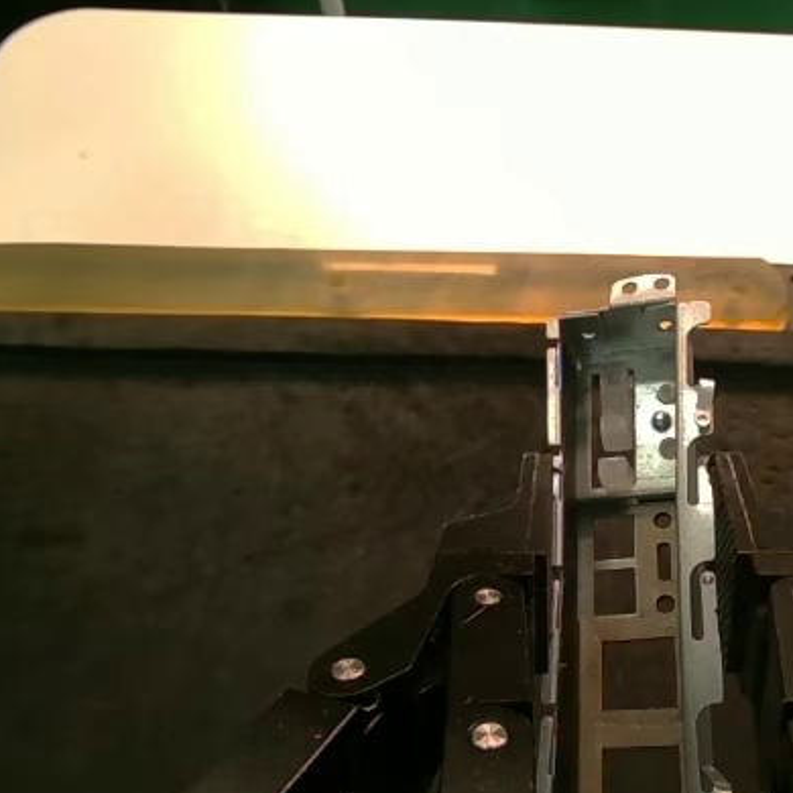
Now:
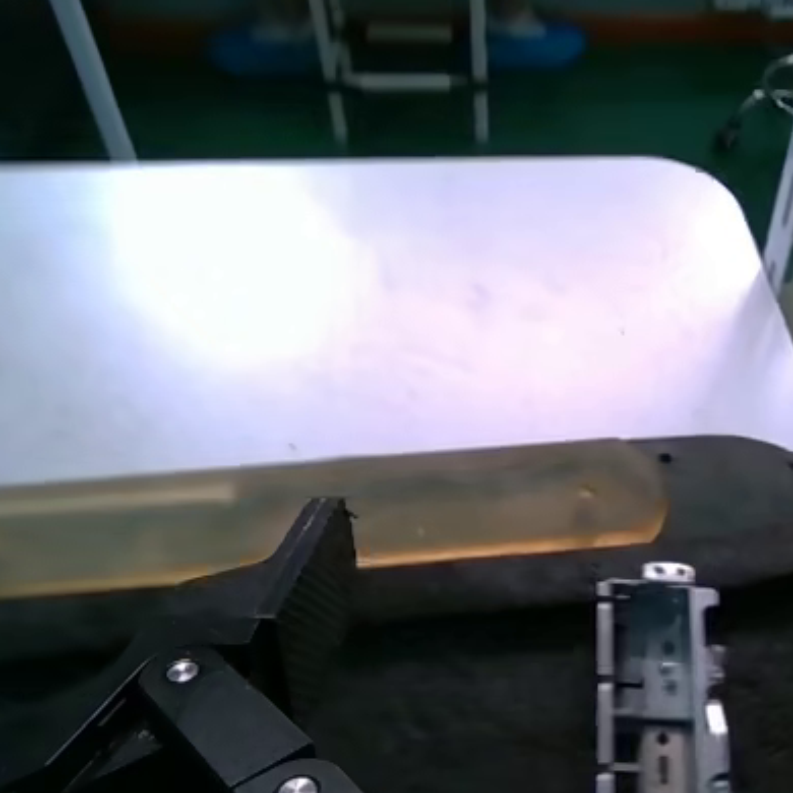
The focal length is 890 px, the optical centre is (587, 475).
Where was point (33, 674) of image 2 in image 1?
[377, 366]
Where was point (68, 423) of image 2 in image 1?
[376, 215]
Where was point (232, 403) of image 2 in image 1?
[486, 211]
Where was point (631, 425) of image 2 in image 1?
[774, 255]
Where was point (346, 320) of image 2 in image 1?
[567, 156]
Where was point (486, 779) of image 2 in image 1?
hidden
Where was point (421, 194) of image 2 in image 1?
[628, 57]
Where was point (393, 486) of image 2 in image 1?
[603, 276]
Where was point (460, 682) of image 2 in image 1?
hidden
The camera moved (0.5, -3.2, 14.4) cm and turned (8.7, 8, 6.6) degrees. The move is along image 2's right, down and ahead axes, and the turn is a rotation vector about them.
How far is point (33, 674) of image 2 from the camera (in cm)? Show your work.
Same point in image 1: (377, 366)
Lens distortion: small
Without the rotation = (377, 366) rotated by (-8.7, -8, -6.6) degrees = (238, 533)
Disparity in x = 238 − 33 = 205 px
Pixels from centre = 238 − 587 = -349 px
Depth = (focal length × move right − pixels from centre × move ahead) / disparity = (890 × 0.5 − (-349) × 14.4) / 205 = (445 − (-5025.6)) / 205 = 5470.6 / 205 = 26.7 cm
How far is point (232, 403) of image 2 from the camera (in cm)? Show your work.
Same point in image 1: (486, 211)
Lens distortion: small
Without the rotation = (486, 211) rotated by (-8.7, -8, -6.6) degrees = (340, 368)
Disparity in x = 340 − 232 = 108 px
Pixels from centre = 340 − 587 = -247 px
Depth = (focal length × move right − pixels from centre × move ahead) / disparity = (890 × 0.5 − (-247) × 14.4) / 108 = (445 − (-3556.8)) / 108 = 4001.8 / 108 = 37.1 cm
